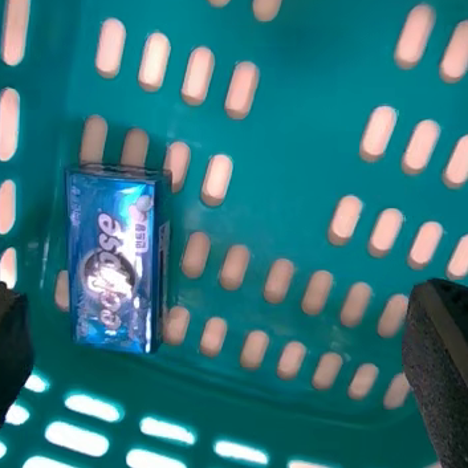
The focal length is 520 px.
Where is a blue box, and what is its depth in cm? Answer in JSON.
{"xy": [118, 235], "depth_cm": 20.4}
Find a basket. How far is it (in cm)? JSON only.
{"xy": [375, 116], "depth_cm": 20.2}
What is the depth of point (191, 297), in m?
0.235
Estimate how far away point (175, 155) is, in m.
0.214
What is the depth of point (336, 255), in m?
0.223
